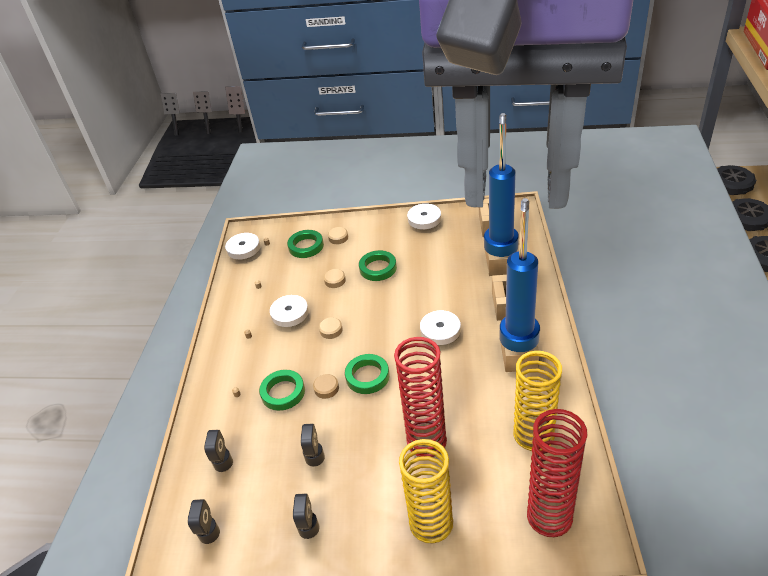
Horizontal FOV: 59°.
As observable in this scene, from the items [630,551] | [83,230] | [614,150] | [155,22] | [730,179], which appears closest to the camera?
[630,551]

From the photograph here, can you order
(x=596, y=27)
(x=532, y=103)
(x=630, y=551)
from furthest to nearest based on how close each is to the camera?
1. (x=532, y=103)
2. (x=630, y=551)
3. (x=596, y=27)

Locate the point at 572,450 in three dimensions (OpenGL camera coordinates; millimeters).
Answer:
(112, -96, -401)

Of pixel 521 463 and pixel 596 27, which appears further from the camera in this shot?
pixel 521 463

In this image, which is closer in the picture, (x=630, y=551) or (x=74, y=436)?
(x=630, y=551)

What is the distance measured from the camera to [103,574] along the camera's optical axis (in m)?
0.497

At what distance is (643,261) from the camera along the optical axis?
0.678 m

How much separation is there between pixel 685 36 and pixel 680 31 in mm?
28

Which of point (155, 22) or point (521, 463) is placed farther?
point (155, 22)

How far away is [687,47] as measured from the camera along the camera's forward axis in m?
2.421

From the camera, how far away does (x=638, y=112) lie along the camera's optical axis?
2433 millimetres

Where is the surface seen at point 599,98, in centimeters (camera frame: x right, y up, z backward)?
(62.2, 54.7, -195.2)

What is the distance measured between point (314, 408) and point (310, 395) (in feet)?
0.049

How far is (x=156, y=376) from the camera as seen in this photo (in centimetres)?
63.5

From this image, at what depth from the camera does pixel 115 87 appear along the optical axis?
2.411 metres

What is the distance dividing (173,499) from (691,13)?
8.061 ft

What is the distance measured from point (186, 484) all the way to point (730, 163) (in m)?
2.121

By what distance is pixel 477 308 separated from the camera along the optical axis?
0.644m

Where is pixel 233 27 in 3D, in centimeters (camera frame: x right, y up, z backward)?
(-42.6, 73.8, -191.5)

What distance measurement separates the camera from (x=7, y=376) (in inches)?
71.00

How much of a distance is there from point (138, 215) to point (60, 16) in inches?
25.64

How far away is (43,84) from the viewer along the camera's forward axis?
278.7 centimetres

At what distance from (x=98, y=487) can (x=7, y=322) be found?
5.426ft
